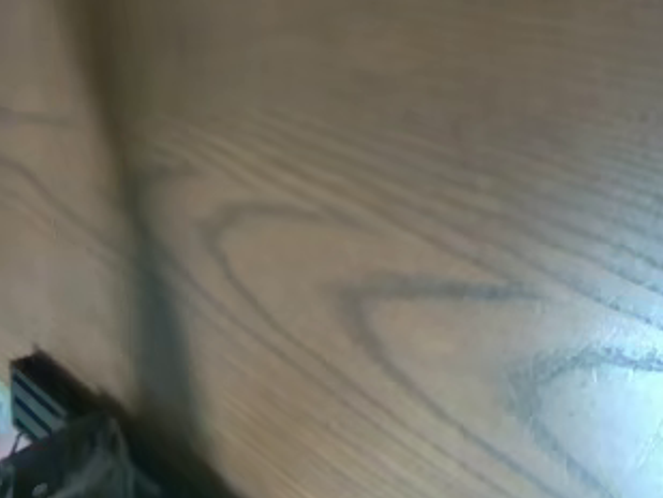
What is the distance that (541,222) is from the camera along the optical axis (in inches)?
9.82

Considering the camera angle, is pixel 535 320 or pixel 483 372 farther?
pixel 483 372

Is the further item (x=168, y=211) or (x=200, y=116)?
(x=168, y=211)

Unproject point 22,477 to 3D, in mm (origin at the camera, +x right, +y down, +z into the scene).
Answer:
(-32, 24, 83)

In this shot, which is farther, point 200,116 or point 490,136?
point 200,116

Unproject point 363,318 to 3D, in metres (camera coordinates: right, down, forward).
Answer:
(0.016, 0.032, 0.329)

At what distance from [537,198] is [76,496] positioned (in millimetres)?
196

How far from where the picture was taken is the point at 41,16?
51.2 centimetres

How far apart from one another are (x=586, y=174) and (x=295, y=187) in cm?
15.7

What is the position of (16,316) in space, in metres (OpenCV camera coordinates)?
(-0.258, 0.055, 0.640)

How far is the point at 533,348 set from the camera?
0.262 metres

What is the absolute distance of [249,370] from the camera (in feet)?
1.325

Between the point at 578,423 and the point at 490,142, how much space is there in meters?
0.111

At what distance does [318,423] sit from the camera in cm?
36.7

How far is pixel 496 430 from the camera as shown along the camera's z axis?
0.282 metres

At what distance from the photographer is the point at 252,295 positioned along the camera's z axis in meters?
0.390

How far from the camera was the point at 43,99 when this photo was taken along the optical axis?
1.741 ft

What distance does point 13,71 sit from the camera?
1.841 ft

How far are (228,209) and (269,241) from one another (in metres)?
0.036

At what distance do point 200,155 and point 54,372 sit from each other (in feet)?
0.927

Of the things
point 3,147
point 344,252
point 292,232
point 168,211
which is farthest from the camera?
point 3,147

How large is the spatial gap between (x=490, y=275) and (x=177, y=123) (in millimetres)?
222

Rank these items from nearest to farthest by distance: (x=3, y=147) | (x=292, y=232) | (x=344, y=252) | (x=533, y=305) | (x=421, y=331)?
1. (x=533, y=305)
2. (x=421, y=331)
3. (x=344, y=252)
4. (x=292, y=232)
5. (x=3, y=147)
